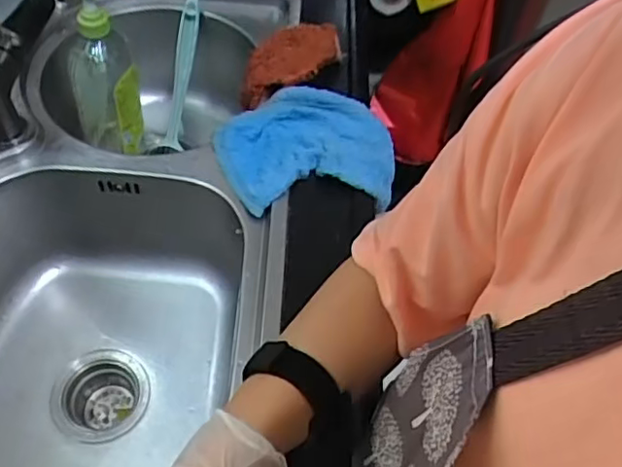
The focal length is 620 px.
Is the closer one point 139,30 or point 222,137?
point 222,137

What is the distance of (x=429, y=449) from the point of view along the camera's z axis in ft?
0.964

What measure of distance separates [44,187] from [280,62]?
32.0cm

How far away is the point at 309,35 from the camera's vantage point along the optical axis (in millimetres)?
788

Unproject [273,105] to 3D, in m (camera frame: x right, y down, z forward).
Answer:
(-0.043, -0.145, 0.701)

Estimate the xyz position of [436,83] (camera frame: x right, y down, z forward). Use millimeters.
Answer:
(243, -290, 1212)

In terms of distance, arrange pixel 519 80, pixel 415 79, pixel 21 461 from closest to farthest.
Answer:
1. pixel 519 80
2. pixel 21 461
3. pixel 415 79

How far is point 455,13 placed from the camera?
1140 mm

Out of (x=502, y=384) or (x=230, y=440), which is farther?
(x=230, y=440)

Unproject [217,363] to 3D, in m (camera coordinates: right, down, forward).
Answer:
(-0.112, 0.155, 0.736)

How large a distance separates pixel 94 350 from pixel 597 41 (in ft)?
2.124

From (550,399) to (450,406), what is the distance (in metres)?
0.054

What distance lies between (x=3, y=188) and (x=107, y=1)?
0.341 meters

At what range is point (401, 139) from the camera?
4.156ft

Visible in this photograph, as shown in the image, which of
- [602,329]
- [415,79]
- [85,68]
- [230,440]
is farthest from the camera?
[415,79]

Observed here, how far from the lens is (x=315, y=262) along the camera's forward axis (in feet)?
2.077

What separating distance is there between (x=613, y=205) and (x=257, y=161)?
48.0 centimetres

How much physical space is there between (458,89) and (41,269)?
2.759 ft

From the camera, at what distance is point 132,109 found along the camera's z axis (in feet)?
2.667

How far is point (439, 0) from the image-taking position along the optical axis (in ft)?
3.758

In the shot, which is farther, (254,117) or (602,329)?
(254,117)

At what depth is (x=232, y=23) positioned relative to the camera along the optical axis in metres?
0.869

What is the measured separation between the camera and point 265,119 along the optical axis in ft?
2.287
